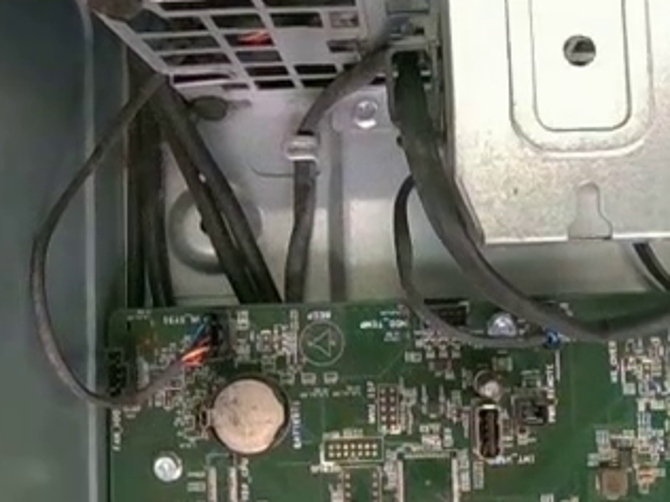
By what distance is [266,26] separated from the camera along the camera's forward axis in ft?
0.632

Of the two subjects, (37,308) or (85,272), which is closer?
(37,308)

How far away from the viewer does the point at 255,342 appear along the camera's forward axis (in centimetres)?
23.8

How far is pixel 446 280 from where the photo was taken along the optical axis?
0.806 ft

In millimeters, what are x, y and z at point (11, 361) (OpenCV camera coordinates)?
(-71, 24, 192)

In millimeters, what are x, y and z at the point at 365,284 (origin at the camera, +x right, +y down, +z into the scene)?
(9, 10, 251)

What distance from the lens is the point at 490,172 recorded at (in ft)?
0.504

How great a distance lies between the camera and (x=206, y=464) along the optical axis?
23.7 cm

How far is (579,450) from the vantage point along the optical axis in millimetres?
228

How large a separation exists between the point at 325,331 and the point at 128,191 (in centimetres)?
7.4

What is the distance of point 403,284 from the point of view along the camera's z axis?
0.749 ft

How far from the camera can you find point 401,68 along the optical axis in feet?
0.583

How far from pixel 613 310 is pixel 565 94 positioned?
94 millimetres

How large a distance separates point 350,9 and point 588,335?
100mm

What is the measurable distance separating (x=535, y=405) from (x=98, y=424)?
11.9 cm

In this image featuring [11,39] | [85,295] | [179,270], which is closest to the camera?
[11,39]

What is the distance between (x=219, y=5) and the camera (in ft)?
0.592

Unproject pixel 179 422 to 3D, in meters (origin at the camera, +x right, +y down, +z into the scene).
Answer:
(-0.043, 0.048, 0.238)

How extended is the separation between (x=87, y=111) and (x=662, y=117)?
0.155 m

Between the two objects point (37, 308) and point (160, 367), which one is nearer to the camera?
point (37, 308)

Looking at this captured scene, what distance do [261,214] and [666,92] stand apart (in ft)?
0.446

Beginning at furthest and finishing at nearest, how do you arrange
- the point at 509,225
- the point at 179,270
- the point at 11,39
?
the point at 179,270
the point at 11,39
the point at 509,225

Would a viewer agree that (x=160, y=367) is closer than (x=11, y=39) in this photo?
No
